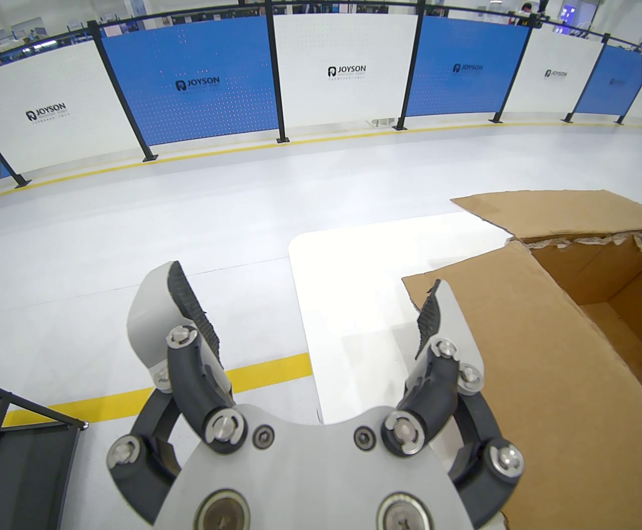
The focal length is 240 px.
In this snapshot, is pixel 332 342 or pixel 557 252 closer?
pixel 557 252

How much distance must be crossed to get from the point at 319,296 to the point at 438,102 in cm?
341.6

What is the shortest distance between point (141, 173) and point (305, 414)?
2.569 m

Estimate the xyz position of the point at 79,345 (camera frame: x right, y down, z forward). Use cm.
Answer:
(-107.9, 34.9, 105.5)

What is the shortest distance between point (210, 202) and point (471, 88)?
3257 millimetres

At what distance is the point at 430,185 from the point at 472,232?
5.613 feet

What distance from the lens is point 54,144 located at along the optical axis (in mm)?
2130

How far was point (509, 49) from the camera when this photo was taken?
8.125 feet

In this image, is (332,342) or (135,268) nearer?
(332,342)

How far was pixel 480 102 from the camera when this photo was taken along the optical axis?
9.279 ft

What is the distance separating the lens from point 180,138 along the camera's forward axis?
7.894 ft

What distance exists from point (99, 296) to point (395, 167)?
94.15 inches

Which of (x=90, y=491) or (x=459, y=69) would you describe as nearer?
(x=90, y=491)

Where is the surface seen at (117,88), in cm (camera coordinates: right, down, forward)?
(-173.1, -162.5, 199.0)

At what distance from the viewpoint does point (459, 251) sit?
1.501 ft

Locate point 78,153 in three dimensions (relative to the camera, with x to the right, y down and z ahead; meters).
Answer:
(-2.343, -1.177, 2.251)

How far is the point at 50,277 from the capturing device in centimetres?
134.1

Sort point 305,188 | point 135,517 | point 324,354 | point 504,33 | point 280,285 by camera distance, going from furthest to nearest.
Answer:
point 504,33 → point 305,188 → point 280,285 → point 135,517 → point 324,354

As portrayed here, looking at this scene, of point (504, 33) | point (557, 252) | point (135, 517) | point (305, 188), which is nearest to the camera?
point (557, 252)

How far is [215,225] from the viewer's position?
165.0cm

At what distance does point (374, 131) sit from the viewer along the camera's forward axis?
2791mm

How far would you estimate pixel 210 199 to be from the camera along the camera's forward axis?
188.1 centimetres

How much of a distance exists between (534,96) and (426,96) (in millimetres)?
1823
